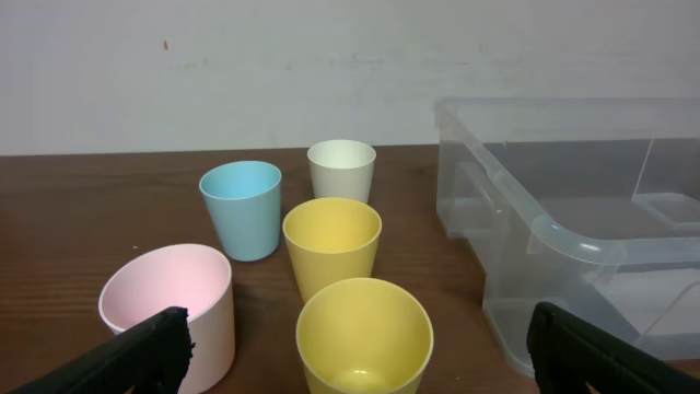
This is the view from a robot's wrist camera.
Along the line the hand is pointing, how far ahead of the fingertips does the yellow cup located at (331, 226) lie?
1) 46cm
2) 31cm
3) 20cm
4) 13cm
3
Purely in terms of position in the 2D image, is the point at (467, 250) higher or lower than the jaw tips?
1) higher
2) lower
1
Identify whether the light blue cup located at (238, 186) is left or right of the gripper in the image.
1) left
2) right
1
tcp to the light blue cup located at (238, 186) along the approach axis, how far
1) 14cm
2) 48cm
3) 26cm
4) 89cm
3
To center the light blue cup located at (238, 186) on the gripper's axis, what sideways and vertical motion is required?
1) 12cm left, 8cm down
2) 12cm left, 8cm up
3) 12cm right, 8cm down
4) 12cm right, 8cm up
1
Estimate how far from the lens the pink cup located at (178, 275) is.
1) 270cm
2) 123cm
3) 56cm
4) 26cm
4
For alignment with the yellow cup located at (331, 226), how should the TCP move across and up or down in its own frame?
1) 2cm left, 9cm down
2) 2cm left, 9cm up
1
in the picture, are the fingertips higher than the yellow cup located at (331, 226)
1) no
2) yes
1
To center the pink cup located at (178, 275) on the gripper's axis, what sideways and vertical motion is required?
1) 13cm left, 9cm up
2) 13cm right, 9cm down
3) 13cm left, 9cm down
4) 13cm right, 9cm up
3
